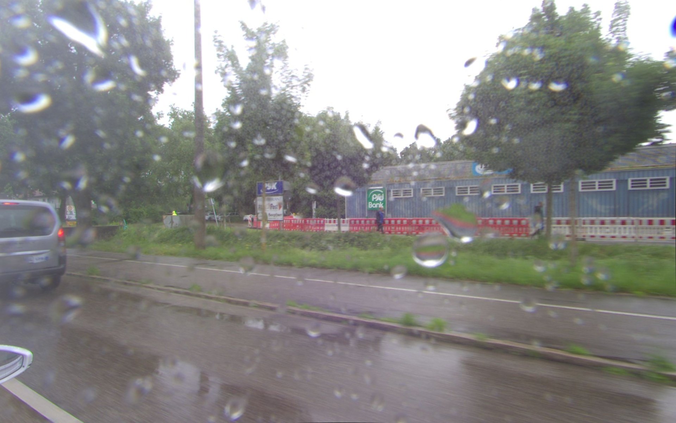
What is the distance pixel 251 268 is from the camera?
953cm

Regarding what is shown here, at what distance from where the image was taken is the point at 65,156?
1604 cm

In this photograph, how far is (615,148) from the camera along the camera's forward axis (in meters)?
6.52

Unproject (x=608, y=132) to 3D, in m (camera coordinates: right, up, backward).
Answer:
(5.24, 1.59, -6.70)

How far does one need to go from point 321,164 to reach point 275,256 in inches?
316

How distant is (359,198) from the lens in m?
35.6

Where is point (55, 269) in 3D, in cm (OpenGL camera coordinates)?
(-569, -99, -696)

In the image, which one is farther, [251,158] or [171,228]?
[171,228]

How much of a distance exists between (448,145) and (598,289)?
60.8 m

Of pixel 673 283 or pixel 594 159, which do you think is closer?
pixel 673 283

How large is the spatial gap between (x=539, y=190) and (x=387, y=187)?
42.3 ft

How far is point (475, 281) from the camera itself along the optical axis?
24.4 ft

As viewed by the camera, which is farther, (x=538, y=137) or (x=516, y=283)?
(x=516, y=283)

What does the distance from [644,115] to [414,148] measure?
2923 inches

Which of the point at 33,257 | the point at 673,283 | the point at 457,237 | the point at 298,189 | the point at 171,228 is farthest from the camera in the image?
the point at 298,189

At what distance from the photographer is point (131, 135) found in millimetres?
16111

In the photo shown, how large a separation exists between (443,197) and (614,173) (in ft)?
40.4

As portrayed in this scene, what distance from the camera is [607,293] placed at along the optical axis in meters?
6.22

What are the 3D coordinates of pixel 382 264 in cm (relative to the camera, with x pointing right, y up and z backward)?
(109, -113, -863)

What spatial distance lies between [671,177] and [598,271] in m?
24.3

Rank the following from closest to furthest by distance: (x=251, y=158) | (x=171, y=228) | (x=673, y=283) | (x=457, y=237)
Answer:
(x=673, y=283) < (x=251, y=158) < (x=457, y=237) < (x=171, y=228)

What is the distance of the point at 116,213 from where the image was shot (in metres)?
48.8

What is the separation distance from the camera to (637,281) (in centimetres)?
655
